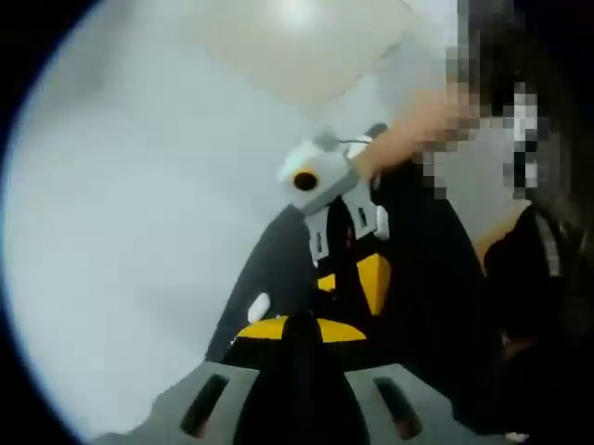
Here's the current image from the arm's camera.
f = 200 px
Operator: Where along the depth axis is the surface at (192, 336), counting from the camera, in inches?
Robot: 19.9 in
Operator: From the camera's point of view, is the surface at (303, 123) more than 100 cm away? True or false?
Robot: False
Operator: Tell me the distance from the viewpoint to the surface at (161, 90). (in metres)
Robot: 0.555 m
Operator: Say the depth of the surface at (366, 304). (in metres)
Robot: 0.143 m
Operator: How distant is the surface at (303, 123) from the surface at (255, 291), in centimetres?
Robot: 57.2 cm
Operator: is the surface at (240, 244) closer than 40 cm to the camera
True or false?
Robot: False
